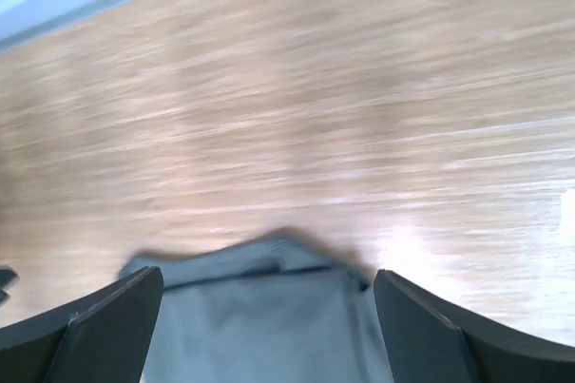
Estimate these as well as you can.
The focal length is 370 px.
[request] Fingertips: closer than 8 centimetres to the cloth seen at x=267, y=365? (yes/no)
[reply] No.
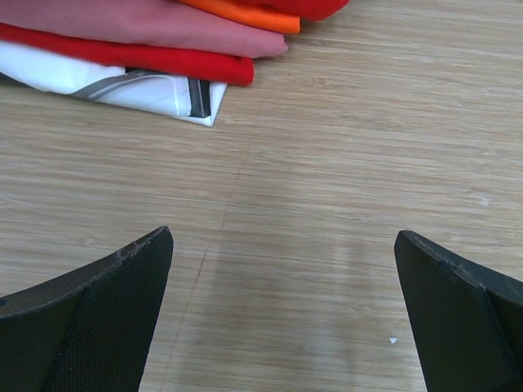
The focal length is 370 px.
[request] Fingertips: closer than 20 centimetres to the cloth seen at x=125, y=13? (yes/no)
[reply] Yes.
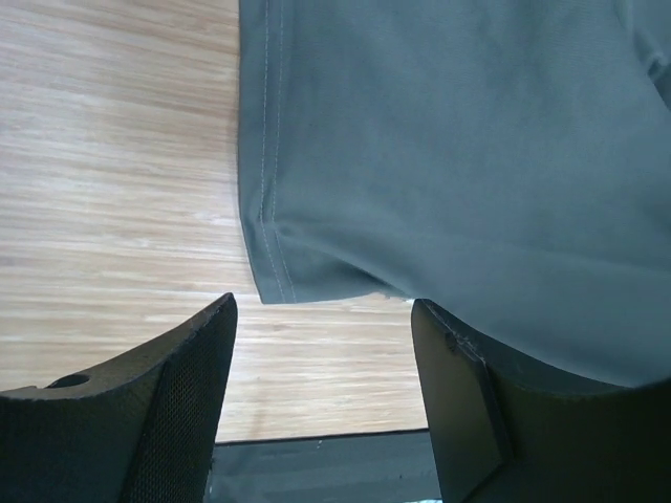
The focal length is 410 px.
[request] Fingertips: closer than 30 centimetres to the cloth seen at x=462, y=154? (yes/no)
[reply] Yes.
